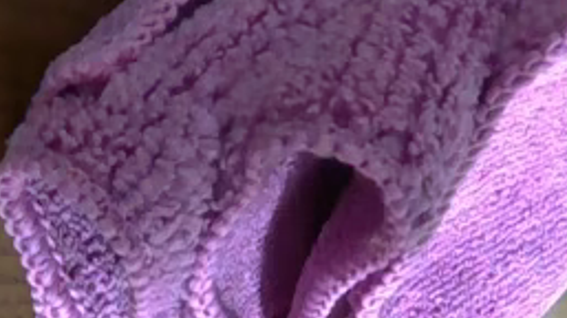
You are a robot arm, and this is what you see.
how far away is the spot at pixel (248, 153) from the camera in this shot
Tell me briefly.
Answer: Maybe 8.2 centimeters.
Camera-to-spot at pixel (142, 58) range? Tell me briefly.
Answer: Somewhere near 8.7 centimeters.
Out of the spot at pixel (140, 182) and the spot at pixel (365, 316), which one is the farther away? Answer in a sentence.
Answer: The spot at pixel (365, 316) is further away.
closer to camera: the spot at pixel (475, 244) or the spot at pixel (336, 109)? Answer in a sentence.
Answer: The spot at pixel (336, 109) is nearer the lens.
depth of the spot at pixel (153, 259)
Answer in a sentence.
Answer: The depth is 8.4 centimeters.
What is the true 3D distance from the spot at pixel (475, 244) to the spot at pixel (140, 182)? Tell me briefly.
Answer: Straight line: 8.1 centimeters.
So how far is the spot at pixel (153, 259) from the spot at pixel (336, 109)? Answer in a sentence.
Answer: That's roughly 2.8 centimeters.
